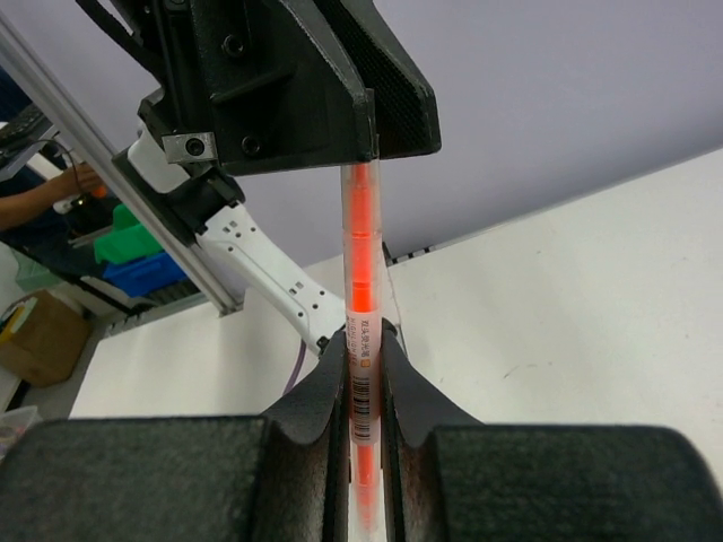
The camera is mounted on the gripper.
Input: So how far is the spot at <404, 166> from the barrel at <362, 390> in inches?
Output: 24.0
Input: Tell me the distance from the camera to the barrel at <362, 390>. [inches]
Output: 4.9
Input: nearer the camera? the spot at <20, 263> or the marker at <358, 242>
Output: marker at <358, 242>
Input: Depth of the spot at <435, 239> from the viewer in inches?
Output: 31.6
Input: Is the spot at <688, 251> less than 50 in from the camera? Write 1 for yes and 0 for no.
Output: 1
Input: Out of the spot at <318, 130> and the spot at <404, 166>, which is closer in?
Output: spot at <318, 130>
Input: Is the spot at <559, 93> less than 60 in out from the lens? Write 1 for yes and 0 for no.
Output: 1
